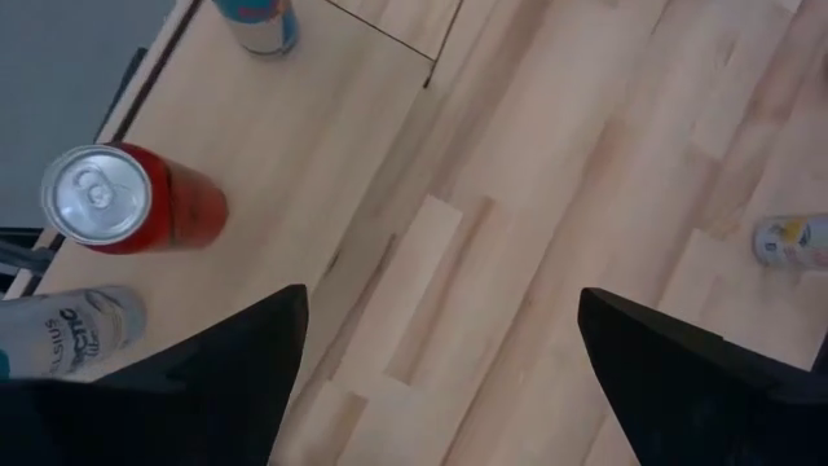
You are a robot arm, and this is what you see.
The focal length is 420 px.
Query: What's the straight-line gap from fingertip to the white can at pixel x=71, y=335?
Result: roughly 267 millimeters
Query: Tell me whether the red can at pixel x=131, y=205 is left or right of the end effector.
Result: left
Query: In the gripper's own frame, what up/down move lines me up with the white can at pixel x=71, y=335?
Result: down by 88 millimeters
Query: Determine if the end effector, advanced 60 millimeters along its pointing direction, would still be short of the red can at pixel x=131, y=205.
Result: yes
